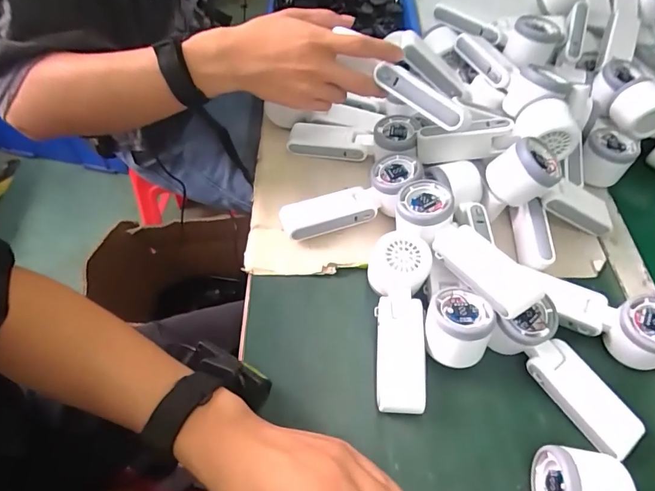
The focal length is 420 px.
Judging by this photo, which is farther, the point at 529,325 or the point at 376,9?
the point at 376,9

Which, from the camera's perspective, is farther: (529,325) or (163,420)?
(529,325)

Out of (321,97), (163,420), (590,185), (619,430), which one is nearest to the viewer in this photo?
(163,420)

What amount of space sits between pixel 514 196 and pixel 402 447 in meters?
0.275

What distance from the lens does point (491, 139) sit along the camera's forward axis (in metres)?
0.473

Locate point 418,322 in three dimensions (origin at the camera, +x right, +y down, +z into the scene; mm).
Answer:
(87, 74, 397)

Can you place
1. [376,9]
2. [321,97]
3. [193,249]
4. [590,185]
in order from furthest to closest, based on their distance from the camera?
[193,249]
[376,9]
[590,185]
[321,97]

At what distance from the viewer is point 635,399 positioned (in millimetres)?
385

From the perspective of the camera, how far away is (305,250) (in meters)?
0.469

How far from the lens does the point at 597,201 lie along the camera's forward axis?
48.8cm

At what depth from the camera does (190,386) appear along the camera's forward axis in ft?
1.014

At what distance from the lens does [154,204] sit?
107.3 cm

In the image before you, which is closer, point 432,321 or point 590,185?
point 432,321

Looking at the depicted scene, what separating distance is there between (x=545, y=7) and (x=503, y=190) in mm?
461

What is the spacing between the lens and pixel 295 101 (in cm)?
44.0

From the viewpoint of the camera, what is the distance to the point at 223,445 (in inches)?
10.98

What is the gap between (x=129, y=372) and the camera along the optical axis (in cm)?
31.7

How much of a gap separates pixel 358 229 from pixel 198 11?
555 mm

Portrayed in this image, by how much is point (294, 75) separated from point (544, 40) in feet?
1.177

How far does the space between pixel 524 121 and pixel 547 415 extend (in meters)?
0.315

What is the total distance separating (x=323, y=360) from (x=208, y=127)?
0.528 metres

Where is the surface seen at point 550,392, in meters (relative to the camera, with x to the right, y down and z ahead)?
(0.200, 0.132, 0.369)

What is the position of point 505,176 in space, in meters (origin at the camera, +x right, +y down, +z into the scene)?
(0.188, -0.072, 0.439)
